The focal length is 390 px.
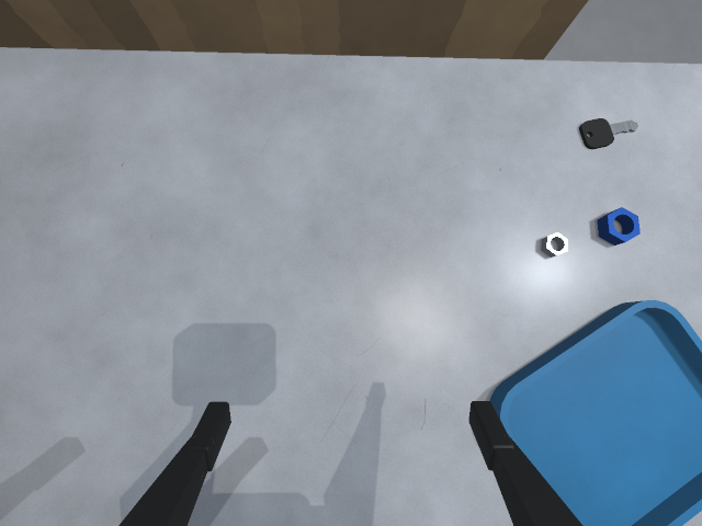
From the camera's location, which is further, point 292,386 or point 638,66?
point 638,66

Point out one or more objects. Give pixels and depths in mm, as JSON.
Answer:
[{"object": "tray", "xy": [615, 416], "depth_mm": 226}, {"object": "key", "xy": [603, 132], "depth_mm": 258}, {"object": "nut", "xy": [559, 241], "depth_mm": 243}]

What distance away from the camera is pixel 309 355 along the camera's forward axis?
0.229m

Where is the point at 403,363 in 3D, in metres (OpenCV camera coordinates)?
(0.030, 0.059, 0.230)

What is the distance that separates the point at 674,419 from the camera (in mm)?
227

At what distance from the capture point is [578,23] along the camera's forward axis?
998mm

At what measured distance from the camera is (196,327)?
22.9 centimetres

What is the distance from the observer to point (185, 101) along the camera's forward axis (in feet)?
0.834

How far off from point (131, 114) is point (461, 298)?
0.782 ft

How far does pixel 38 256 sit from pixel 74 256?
0.020 meters

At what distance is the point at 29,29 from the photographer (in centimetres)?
60.2

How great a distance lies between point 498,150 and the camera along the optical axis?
25.6cm

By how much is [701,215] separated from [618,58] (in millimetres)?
981

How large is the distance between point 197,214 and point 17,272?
109 millimetres

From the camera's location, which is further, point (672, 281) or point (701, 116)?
point (701, 116)

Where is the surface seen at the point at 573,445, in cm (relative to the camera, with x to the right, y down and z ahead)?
(12.6, 10.3, 22.2)

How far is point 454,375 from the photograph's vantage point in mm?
230

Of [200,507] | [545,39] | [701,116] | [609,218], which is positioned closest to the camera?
[200,507]
